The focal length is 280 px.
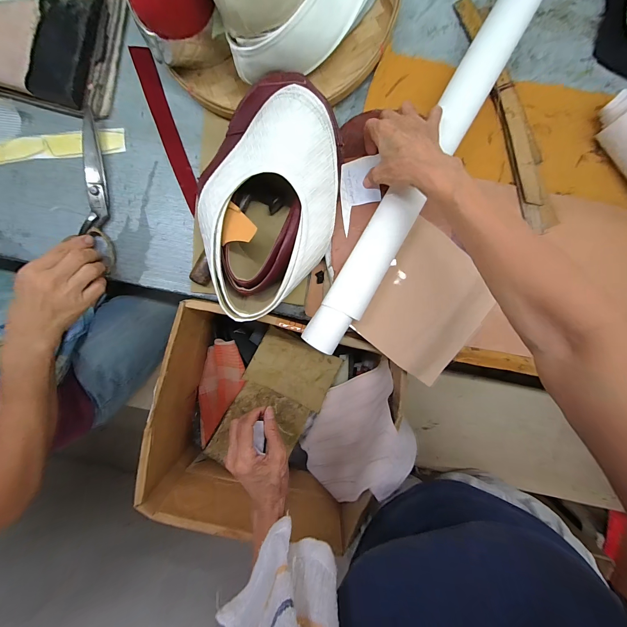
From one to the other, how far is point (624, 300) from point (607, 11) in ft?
1.307

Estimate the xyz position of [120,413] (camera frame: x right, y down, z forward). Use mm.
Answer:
(-715, 370, 1056)

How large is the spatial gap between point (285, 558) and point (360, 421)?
0.337 m

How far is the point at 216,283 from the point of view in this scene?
1.157ft

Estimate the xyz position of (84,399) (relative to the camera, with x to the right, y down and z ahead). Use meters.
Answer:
(-0.457, 0.172, 0.567)

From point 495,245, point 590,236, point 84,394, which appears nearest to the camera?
point 495,245

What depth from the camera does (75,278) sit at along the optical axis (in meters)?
0.374

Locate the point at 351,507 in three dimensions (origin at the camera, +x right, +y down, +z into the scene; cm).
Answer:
(6.5, 32.9, 48.3)

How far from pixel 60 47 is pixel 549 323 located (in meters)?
0.654

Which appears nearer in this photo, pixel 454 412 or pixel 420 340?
pixel 420 340

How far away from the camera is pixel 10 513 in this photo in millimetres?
363

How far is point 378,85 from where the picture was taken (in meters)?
0.405

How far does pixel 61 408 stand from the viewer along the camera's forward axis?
51.7cm

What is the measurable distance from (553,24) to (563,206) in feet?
0.818

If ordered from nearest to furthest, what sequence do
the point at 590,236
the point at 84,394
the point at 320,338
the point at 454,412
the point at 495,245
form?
the point at 495,245 → the point at 320,338 → the point at 590,236 → the point at 84,394 → the point at 454,412

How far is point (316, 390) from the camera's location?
1.925 feet

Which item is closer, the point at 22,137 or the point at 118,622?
the point at 22,137

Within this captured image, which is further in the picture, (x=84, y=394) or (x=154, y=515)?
(x=84, y=394)

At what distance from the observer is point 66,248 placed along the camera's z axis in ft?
1.251

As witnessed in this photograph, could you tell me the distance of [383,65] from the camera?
1.321ft

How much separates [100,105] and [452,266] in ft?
1.832

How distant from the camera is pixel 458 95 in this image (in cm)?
35.7

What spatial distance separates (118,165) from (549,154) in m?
0.632
